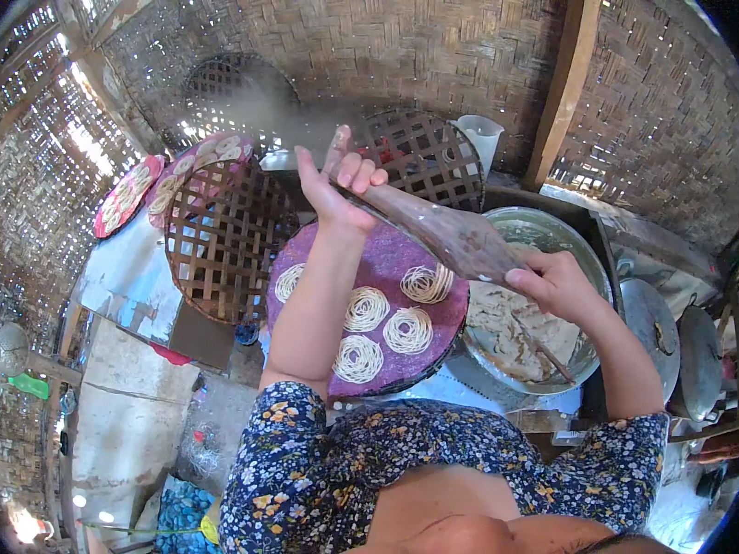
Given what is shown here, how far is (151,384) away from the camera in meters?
1.012

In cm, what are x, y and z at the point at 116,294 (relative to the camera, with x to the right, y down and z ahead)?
(-64.5, 4.3, 50.9)

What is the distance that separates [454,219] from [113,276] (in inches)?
32.64

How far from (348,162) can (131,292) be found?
0.613 m

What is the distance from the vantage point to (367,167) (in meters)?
0.281

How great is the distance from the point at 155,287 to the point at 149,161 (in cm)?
58.4

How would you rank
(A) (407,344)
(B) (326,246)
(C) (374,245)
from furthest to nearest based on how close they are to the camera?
(C) (374,245) → (A) (407,344) → (B) (326,246)

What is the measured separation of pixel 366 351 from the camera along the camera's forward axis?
0.436 meters

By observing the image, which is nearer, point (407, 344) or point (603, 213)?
point (407, 344)

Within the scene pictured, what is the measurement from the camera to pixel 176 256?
46.0cm

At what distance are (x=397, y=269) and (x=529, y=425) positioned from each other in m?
0.487

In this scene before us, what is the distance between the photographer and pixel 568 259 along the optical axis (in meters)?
0.244

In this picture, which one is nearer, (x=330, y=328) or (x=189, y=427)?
(x=330, y=328)

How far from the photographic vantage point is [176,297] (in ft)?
1.596

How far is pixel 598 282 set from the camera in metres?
0.504

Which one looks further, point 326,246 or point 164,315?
point 164,315

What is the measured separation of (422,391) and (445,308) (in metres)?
0.243

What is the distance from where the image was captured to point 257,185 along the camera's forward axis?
65.2 centimetres

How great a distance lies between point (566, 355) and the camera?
520 mm

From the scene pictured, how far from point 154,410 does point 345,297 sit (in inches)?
54.13

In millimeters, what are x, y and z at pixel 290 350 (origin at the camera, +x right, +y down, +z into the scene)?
(-92, 86, 316)

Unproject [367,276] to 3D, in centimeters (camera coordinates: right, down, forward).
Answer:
(-0.3, 0.0, 50.1)

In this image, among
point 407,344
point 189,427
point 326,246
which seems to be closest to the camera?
point 326,246
